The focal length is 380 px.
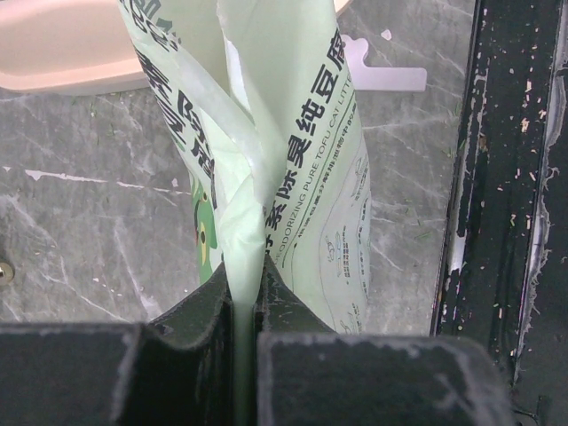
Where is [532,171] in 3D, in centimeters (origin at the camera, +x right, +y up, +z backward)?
(20.9, 3.5, -32.8)

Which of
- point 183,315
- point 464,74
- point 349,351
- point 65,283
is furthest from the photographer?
point 65,283

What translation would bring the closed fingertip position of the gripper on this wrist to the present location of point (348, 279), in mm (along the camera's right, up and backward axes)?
(49, -20, -74)

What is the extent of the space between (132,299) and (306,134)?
307 mm

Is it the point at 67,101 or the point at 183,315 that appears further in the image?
the point at 67,101

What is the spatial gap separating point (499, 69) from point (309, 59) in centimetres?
28.5

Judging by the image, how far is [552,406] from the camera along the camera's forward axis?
30.9 cm

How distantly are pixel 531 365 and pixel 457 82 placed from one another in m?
0.24

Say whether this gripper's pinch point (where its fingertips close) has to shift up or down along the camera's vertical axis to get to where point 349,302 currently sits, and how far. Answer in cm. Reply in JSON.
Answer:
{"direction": "down", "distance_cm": 3.4}

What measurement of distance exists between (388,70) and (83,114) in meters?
0.31

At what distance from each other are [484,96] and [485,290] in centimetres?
16.8

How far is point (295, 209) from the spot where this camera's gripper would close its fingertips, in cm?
2.6

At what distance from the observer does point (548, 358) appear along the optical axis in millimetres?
312

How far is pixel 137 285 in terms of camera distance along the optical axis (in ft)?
1.23

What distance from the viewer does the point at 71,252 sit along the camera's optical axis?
0.39m

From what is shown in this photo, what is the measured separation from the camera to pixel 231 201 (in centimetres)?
10.4

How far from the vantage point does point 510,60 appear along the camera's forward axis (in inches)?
13.30

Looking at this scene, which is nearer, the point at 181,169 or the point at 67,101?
the point at 181,169

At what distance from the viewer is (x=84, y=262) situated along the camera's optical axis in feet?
1.26

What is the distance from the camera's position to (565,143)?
0.32 metres

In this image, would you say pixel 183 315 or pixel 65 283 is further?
pixel 65 283

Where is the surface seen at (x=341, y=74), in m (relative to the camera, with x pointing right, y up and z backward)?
(0.021, 0.052, -0.145)

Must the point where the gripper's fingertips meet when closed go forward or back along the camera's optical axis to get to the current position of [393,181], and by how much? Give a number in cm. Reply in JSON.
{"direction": "forward", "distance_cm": 19.7}

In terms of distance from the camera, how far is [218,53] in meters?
0.11

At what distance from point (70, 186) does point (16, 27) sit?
17.2 centimetres

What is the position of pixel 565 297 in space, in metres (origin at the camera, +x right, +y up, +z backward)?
(0.226, -0.068, -0.314)

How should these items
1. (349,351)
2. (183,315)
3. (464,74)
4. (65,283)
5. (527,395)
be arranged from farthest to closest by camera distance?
1. (65,283)
2. (464,74)
3. (527,395)
4. (183,315)
5. (349,351)
